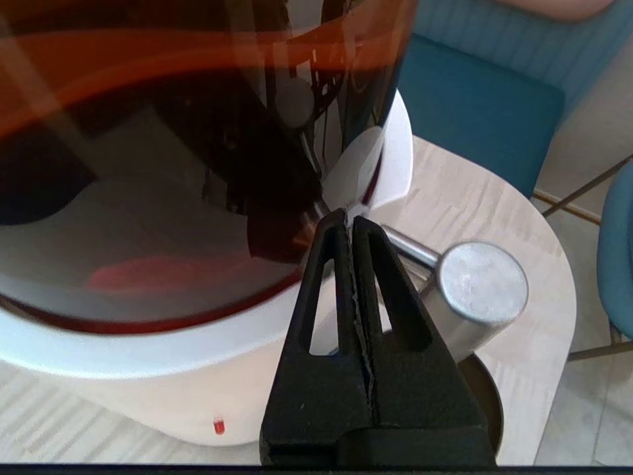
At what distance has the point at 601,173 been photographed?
124.2cm

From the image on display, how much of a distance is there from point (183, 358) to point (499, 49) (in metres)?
1.167

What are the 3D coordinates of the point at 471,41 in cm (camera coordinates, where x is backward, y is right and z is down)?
(-108.4, 38.6, -48.8)

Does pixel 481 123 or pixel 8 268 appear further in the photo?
pixel 481 123

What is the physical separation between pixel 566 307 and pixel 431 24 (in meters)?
0.910

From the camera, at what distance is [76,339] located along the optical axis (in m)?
0.132

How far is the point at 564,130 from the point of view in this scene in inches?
46.91

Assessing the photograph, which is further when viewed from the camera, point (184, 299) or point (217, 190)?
point (184, 299)

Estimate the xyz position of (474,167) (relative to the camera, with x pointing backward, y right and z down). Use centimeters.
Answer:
(-50.8, 18.4, -8.2)

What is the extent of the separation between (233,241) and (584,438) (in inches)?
49.93

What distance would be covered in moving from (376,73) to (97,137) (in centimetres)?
7.8

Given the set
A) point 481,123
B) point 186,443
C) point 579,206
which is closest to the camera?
point 186,443

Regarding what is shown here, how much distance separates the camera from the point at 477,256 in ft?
0.397

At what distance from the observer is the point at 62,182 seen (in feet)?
0.294

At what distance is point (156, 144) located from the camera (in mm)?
91

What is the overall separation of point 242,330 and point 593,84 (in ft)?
4.001

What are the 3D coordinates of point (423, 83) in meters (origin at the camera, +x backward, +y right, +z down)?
(-1.068, 0.262, -0.379)

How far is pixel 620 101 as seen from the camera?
1068 mm

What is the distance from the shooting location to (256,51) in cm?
9.1

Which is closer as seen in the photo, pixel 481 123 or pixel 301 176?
pixel 301 176

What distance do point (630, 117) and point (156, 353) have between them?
1.314m

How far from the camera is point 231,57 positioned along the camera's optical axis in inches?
3.48

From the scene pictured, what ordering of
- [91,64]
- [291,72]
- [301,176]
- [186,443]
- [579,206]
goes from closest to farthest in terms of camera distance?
1. [91,64]
2. [291,72]
3. [301,176]
4. [186,443]
5. [579,206]
